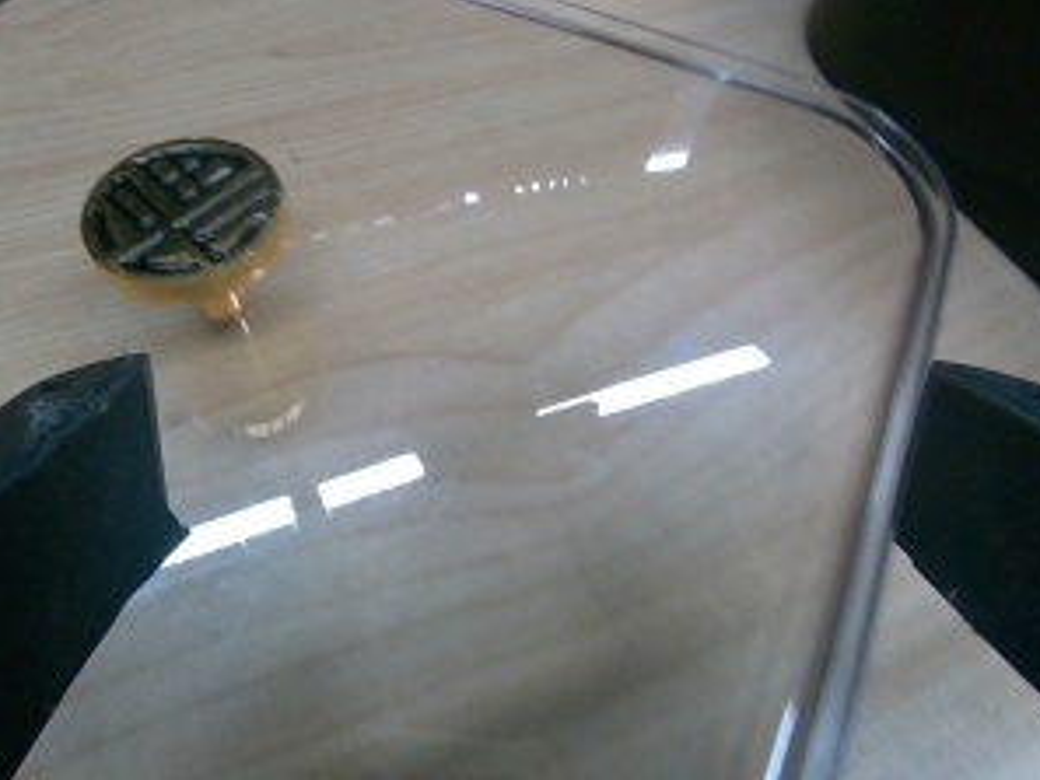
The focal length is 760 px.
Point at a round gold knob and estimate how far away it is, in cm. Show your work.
Pixel: (183, 211)
Opposite edges: (90, 195), (277, 244)
Size in the image = √((277 - 90)² + (244 - 195)²) = 193 px
True size ≈ 3.3 cm
Depth = focal length × true size / size in the image = 760 × 3.3 / 193 = 13.0 cm
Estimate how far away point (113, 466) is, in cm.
7.5
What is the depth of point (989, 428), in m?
0.071
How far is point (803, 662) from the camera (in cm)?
11.9
